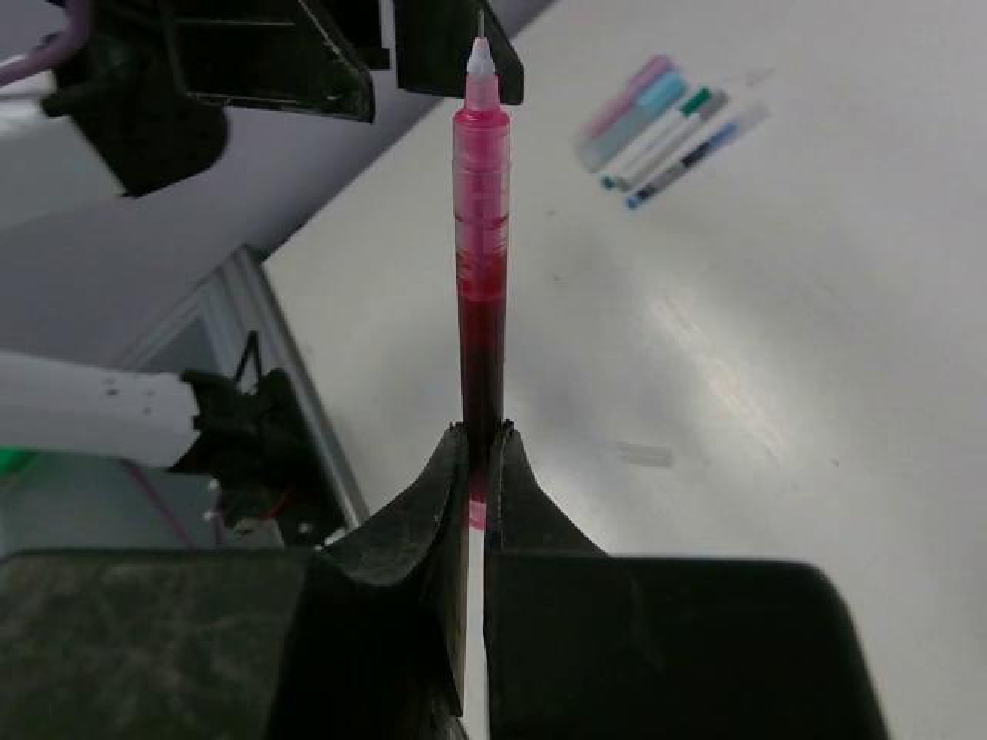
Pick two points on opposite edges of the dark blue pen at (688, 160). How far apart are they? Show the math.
Real size ≈ 14.3 cm
Opposite edges: (628, 204), (765, 106)
Size in pixels = sqrt((765 - 628)^2 + (204 - 106)^2) = 168 px
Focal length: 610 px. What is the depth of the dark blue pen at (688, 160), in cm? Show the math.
Depth = focal length * real size / size in pixels = 610 * 14.3 / 168 = 51.9 cm
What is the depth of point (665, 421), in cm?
48.6
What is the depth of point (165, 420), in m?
0.472
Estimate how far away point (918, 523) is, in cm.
39.8
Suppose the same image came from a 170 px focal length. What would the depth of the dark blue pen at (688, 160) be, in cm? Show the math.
Depth = focal length * real size / size in pixels = 170 * 14.3 / 168 = 14.5 cm
